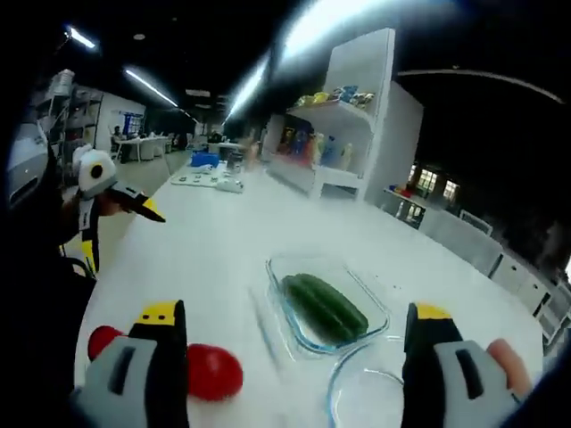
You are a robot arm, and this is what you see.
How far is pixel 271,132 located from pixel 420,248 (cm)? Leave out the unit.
664.7

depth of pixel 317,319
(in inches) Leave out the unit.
9.7

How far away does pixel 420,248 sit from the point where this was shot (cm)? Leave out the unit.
63.9

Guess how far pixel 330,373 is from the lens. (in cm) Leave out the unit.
17.4

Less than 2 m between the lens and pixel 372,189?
no

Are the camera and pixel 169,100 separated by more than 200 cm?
yes

